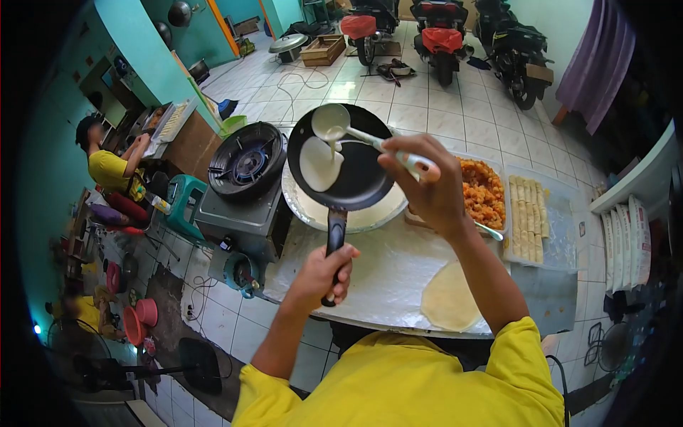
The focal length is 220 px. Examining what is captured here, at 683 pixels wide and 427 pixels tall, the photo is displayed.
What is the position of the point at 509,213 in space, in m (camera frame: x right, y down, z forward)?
(0.391, -0.007, 0.437)

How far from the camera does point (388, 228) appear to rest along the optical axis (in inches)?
21.19

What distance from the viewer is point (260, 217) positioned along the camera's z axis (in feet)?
1.558

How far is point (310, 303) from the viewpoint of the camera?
1.004ft

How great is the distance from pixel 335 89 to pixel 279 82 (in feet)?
7.752

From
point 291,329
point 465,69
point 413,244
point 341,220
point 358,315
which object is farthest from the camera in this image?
point 465,69

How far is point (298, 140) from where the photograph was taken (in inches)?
15.04

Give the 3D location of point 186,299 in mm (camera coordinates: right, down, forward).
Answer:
(-1230, 624, 1207)

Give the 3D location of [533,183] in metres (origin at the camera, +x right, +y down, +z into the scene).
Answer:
(0.562, -0.100, 0.498)

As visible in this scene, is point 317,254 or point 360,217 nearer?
point 317,254

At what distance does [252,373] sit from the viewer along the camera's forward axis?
271 millimetres

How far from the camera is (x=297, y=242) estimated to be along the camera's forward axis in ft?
1.842

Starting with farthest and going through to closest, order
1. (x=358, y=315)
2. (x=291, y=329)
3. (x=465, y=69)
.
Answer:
1. (x=465, y=69)
2. (x=358, y=315)
3. (x=291, y=329)

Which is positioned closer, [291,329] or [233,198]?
[291,329]

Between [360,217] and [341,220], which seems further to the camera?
[360,217]

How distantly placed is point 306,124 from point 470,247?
1.130 feet

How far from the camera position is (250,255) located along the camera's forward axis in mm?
517

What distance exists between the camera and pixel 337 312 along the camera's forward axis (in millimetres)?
479

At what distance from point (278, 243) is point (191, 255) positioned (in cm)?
143.1

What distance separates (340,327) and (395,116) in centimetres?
155.8

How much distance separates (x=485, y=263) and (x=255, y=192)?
19.70 inches

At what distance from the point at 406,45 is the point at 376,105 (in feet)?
4.918

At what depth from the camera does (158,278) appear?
4.429ft
